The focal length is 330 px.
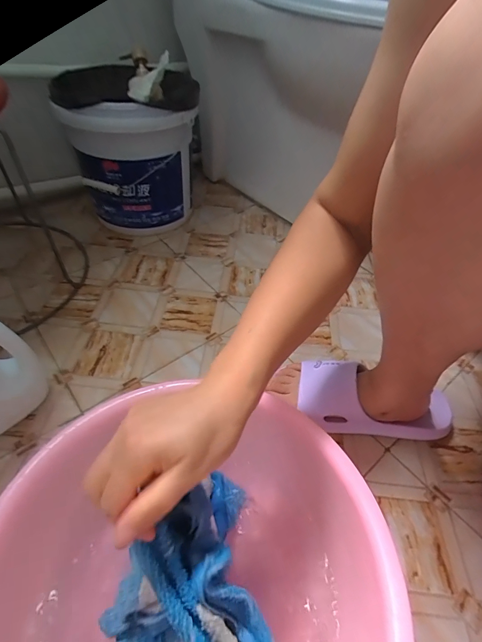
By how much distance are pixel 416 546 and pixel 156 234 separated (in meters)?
0.693

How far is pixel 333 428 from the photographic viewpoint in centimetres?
45.1

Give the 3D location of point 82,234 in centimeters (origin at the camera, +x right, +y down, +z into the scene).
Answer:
(-34.0, -18.5, 71.6)

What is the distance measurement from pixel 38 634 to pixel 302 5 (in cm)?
119.3

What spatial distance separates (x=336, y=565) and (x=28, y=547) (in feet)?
0.940

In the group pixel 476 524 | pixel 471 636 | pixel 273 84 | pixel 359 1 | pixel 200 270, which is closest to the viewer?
pixel 471 636

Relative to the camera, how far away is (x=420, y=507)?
0.405 m

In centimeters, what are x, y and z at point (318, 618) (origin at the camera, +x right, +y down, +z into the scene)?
(7.2, 27.7, 31.0)

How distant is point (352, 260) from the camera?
1.081ft

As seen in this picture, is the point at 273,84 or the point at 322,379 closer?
the point at 322,379

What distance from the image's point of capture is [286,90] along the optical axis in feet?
2.951

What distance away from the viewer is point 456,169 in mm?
149

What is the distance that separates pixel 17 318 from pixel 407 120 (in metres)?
0.615

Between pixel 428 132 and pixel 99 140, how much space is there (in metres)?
0.583

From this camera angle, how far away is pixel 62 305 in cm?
58.5

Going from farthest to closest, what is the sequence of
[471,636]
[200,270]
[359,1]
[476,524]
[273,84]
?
[359,1]
[273,84]
[200,270]
[476,524]
[471,636]

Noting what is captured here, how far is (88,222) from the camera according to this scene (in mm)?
742

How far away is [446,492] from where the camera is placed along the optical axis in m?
0.417

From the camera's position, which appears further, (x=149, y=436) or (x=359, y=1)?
(x=359, y=1)

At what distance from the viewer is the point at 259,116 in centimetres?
88.8

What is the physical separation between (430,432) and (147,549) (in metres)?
0.392

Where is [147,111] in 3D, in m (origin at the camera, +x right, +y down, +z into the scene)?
(-0.153, -0.344, 0.549)
